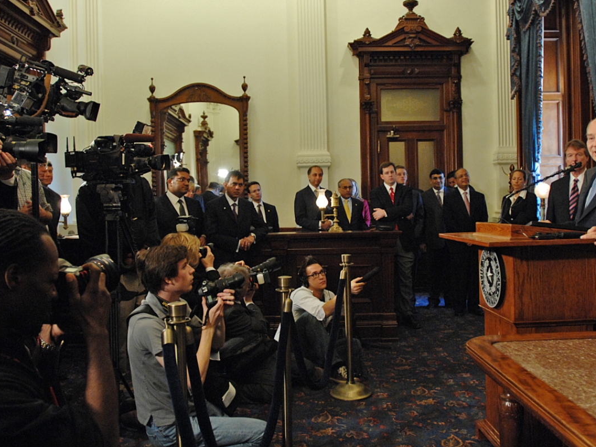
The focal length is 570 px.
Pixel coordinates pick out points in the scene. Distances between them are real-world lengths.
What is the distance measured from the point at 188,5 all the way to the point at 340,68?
235cm

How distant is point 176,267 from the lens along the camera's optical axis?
8.01 feet

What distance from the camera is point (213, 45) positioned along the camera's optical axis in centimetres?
801

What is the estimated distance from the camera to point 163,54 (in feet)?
26.3

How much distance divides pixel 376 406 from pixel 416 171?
5190 mm

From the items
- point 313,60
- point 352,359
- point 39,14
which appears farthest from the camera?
point 313,60

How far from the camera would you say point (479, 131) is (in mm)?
8106

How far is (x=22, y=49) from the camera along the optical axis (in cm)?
603

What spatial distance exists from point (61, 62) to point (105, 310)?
23.6 ft

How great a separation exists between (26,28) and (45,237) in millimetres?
5911

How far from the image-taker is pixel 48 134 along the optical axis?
2.57 meters

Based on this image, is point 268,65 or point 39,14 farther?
point 268,65

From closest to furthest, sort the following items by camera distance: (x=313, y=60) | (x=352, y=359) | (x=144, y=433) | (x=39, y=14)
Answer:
(x=144, y=433), (x=352, y=359), (x=39, y=14), (x=313, y=60)

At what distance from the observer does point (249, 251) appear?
5.13 m

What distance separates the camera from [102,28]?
799 centimetres

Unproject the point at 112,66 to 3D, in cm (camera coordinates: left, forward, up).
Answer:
(264, 802, 224)

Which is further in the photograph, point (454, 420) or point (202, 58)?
point (202, 58)

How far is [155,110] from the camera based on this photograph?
7.99 meters

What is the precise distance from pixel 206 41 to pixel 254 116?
1.26 meters

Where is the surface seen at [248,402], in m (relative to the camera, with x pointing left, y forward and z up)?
(0.30, 3.53, -1.11)

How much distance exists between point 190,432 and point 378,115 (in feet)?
22.7

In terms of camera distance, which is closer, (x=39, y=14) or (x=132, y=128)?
(x=39, y=14)

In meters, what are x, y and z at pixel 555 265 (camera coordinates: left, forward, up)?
(-1.11, 2.45, -0.18)
